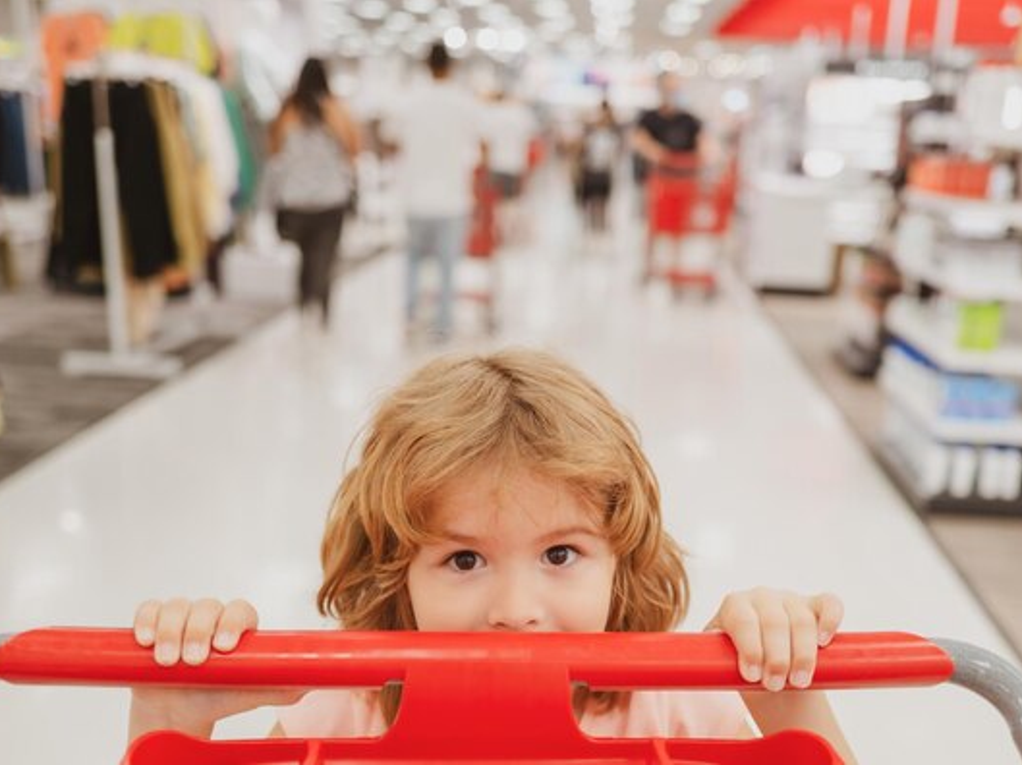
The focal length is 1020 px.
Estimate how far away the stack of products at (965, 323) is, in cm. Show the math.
Edge pixels: (926, 305), (1004, 312)
Physical size ≈ 32.1 cm
Size in the image = √((1004 - 926)² + (312 - 305)²) = 78 px
Distance from the camera = focal length · physical size / size in the image = 1020 · 32.1 / 78 = 419.8 cm
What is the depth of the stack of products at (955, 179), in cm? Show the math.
Edge pixels: (909, 169), (989, 181)
Physical size ≈ 35.9 cm
Size in the image = √((989 - 909)² + (181 - 169)²) = 81 px
Distance from the camera = focal length · physical size / size in the image = 1020 · 35.9 / 81 = 452.1 cm
